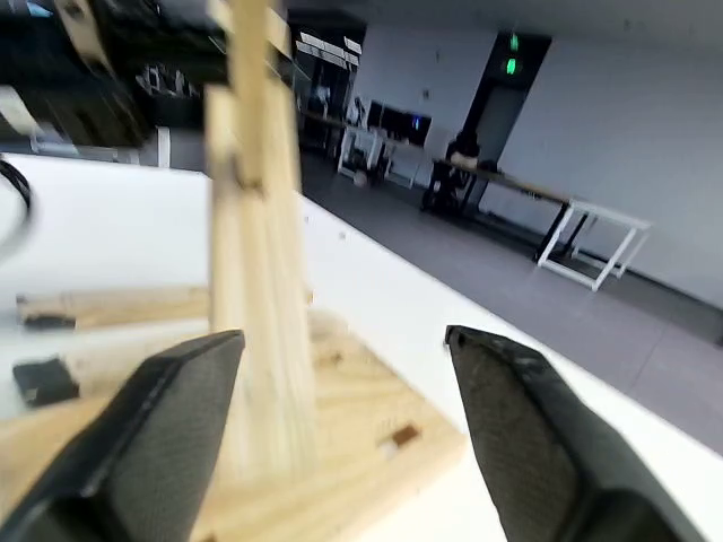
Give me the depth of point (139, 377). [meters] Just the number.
0.066
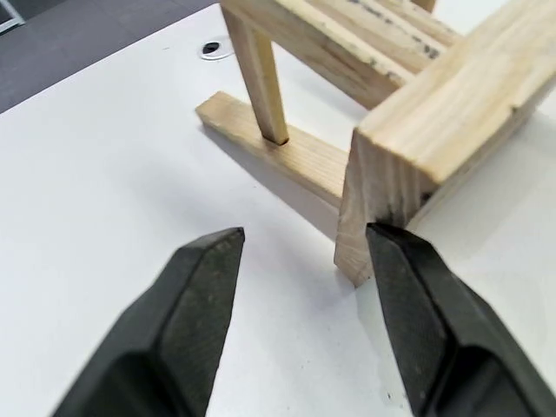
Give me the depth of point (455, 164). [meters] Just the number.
0.069
